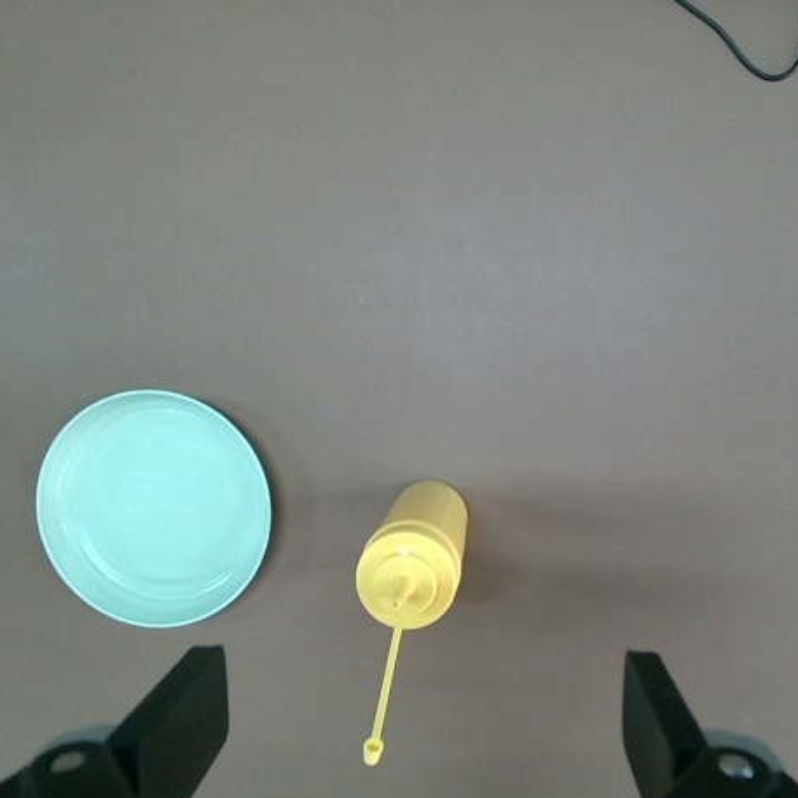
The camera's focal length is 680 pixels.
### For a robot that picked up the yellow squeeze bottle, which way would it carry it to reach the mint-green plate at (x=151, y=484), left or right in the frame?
Left

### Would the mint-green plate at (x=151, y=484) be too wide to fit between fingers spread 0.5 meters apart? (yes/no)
No

